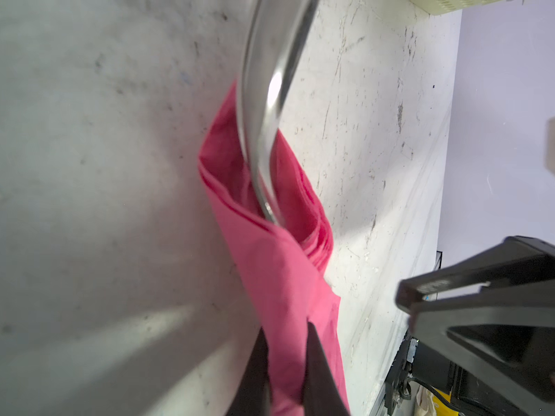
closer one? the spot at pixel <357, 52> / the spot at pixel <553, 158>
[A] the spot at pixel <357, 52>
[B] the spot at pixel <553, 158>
B

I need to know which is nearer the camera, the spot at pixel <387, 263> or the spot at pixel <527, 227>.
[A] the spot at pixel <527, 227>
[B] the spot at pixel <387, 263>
B

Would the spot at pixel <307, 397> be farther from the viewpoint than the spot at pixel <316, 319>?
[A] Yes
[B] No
B

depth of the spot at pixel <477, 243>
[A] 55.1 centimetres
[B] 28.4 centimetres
A

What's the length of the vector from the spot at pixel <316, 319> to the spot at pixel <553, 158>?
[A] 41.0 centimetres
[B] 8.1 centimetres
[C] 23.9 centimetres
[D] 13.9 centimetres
D

